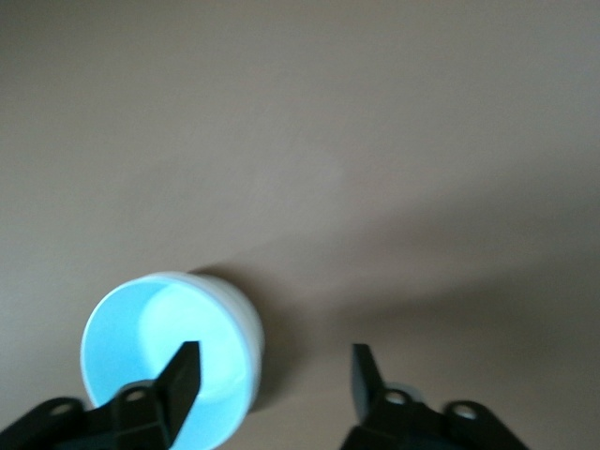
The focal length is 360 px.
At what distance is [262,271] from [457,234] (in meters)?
0.143

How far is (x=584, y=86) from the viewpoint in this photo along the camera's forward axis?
0.744 ft

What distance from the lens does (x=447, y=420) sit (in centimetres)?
10.1

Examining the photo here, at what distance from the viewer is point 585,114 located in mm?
228

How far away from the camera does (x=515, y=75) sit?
23.5cm

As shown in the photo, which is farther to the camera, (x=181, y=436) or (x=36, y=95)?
(x=36, y=95)

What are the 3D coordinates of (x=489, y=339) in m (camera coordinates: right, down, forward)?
(0.129, 0.078, 0.248)

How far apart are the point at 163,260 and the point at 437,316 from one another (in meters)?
0.214

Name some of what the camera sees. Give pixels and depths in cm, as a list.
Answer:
- white outer wall [252, 330]: 26.0 cm

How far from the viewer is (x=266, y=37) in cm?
26.8

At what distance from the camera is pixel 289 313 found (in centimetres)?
27.6

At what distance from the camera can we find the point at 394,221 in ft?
0.841

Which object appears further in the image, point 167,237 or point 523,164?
point 167,237

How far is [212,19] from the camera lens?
0.904ft

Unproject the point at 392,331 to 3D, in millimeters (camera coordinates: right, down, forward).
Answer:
(65, 76, 261)

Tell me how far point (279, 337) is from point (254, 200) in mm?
107

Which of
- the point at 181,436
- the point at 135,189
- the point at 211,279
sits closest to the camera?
the point at 181,436

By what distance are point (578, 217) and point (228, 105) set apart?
0.255m
